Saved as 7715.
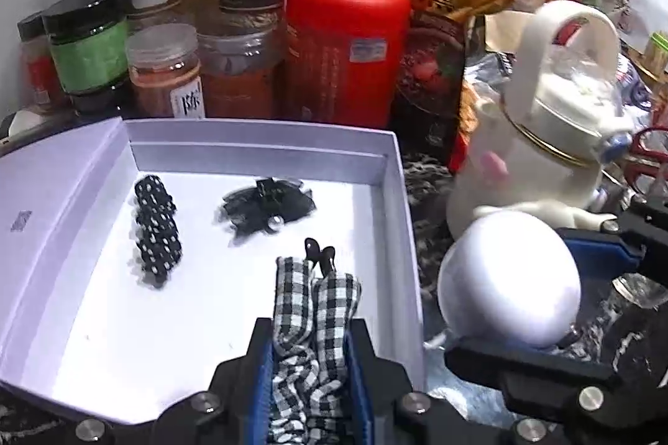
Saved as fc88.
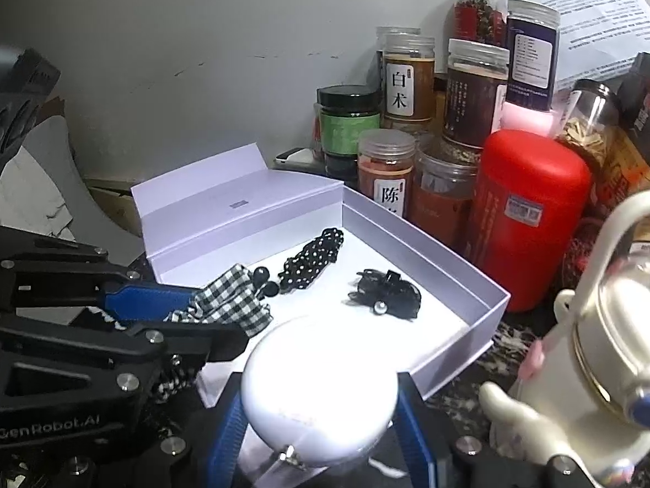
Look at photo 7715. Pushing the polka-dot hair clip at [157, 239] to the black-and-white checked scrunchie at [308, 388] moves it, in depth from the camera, closer
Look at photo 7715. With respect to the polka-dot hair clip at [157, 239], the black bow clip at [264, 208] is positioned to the right in the frame.
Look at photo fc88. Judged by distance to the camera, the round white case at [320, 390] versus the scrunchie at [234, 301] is closer.
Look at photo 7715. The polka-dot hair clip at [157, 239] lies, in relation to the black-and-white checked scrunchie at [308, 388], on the left side of it in the image.
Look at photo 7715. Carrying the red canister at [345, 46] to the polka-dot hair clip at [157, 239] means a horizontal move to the left in the frame.
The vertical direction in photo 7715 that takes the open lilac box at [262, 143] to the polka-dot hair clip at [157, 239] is down.
